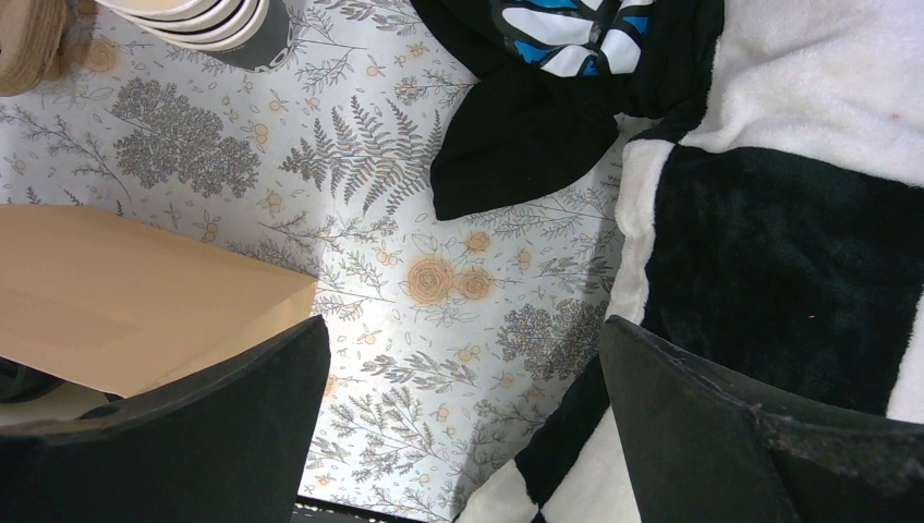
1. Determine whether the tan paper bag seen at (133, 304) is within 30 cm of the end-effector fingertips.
yes
